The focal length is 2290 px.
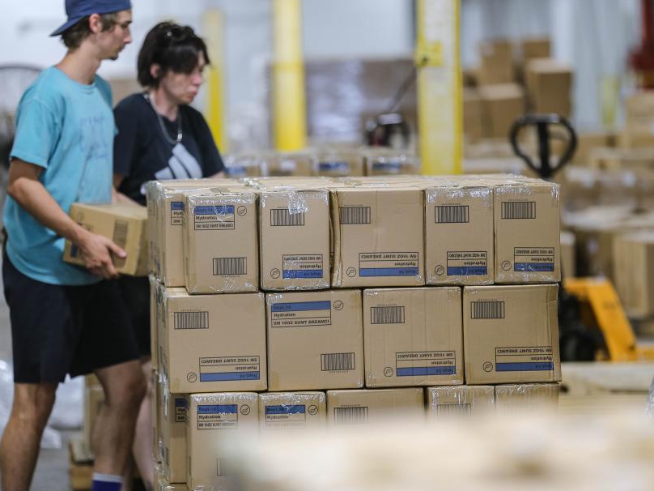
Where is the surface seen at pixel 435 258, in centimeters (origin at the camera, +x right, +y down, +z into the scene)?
(30, 3, 627)

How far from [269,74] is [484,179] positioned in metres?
19.7

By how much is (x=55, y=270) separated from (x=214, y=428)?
129cm

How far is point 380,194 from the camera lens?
622 cm

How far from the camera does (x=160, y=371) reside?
665 cm

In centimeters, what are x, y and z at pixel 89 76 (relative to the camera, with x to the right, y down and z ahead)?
(-77, -54, 738)

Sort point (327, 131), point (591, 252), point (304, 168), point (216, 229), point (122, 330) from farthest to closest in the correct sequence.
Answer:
point (327, 131) → point (591, 252) → point (304, 168) → point (122, 330) → point (216, 229)

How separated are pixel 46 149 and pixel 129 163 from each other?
93cm

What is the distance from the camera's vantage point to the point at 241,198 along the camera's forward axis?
609cm

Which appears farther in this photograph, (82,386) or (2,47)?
(2,47)

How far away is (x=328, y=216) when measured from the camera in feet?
20.3

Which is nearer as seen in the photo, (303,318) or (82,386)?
(303,318)

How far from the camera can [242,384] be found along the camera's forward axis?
6086 millimetres

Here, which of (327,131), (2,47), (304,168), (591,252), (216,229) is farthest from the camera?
(2,47)

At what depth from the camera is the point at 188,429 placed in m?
6.16

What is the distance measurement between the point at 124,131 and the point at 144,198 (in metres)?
0.30

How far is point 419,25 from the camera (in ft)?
39.8

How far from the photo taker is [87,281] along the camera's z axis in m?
7.25

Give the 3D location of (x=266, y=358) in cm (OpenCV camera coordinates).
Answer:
(-16, 30, 613)

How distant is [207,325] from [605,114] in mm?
35005

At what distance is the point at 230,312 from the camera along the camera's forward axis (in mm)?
6090

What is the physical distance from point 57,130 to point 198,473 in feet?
4.65

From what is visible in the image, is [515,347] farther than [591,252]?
No
